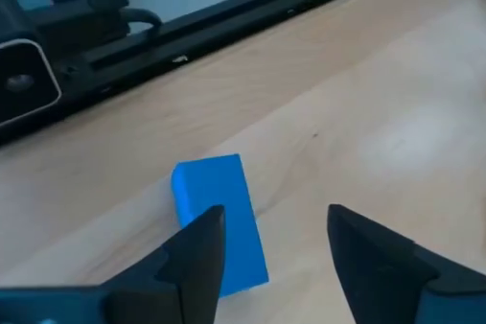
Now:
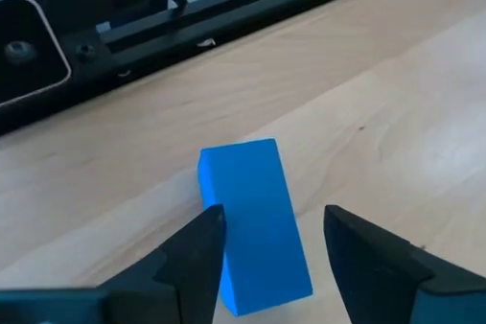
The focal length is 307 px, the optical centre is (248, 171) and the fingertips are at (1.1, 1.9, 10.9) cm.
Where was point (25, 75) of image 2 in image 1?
[21, 99]
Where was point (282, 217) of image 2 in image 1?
[244, 217]
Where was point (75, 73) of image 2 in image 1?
[64, 94]
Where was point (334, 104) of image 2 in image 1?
[292, 114]
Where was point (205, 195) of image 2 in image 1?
[180, 202]
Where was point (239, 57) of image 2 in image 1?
[209, 73]
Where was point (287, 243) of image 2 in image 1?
[247, 238]
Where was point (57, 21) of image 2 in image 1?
[51, 53]
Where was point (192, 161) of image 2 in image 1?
[168, 171]
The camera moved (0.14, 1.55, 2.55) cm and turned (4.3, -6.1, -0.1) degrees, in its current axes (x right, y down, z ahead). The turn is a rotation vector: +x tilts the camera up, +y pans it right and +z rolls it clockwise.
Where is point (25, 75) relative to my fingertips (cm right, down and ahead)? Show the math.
Match in image 1: (21, 99)
Lens distortion: small
Corrected for the turn = (21, 99) rotated by (-4.3, 6.1, 0.1) degrees = (71, 127)
Disparity in y = 127 − 75 = 52 px
Pixels from centre = 127 − 171 = -44 px
Depth = (focal length × move down − pixels from centre × move ahead) / disparity = (307 × 1.55 − (-44) × 2.55) / 52 = (475.85 − (-112.2)) / 52 = 588.05 / 52 = 11.3 cm
Right of the camera = (x − centre x) × depth / focal length = (25 − 248) × 11.3 / 307 = -8.2 cm
Down from the camera = (y − centre y) × depth / focal length = (75 − 171) × 11.3 / 307 = -3.5 cm
Offset = (right, down, depth) − fingertips = (-8.2, -3.5, 11.3) − (1.1, 1.9, 10.9) = (-9.3, -5.4, 0.4) cm
Between the fingers? no
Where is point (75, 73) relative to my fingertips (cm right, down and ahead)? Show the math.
Match in image 1: (64, 94)
Lens distortion: small
Corrected for the turn = (64, 94) rotated by (-4.3, 6.1, 0.1) degrees = (108, 121)
Disparity in y = 121 − 73 = 48 px
Pixels from centre = 121 − 171 = -50 px
Depth = (focal length × move down − pixels from centre × move ahead) / disparity = (307 × 1.55 − (-50) × 2.55) / 48 = (475.85 − (-127.5)) / 48 = 603.35 / 48 = 12.6 cm
Right of the camera = (x − centre x) × depth / focal length = (75 − 248) × 12.6 / 307 = -7.1 cm
Down from the camera = (y − centre y) × depth / focal length = (73 − 171) × 12.6 / 307 = -4.0 cm
Offset = (right, down, depth) − fingertips = (-7.1, -4.0, 12.6) − (1.1, 1.9, 10.9) = (-8.2, -5.9, 1.7) cm
Between the fingers? no
